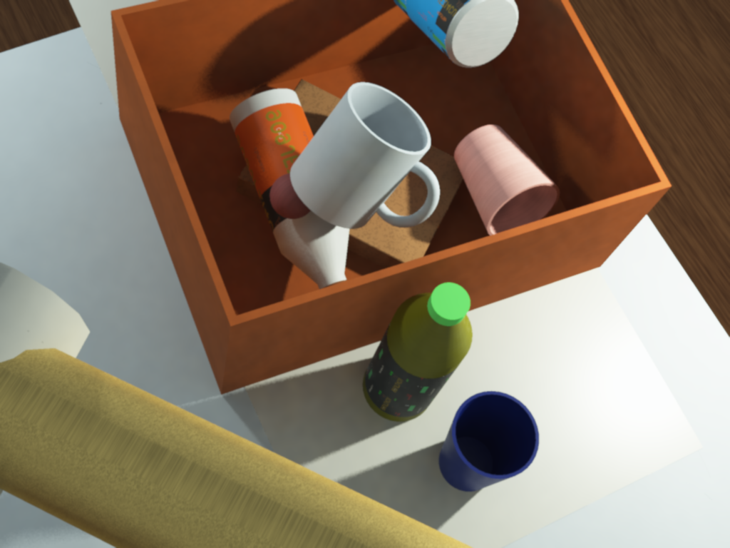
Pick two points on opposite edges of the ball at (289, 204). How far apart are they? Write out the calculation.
True size ≈ 3.7 cm
Opposite edges: (275, 180), (297, 218)
Size in the image = sqrt((297 - 275)^2 + (218 - 180)^2) = 44 px
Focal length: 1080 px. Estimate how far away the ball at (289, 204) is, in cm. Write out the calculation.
Distance = focal length * true size / size in the image = 1080 * 3.7 / 44 = 90.8 cm
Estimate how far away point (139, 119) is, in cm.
93.5
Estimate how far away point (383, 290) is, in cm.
87.5
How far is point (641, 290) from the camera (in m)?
1.076
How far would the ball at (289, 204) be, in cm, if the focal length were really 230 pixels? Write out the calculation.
Distance = focal length * true size / size in the image = 230 * 3.7 / 44 = 19.3 cm
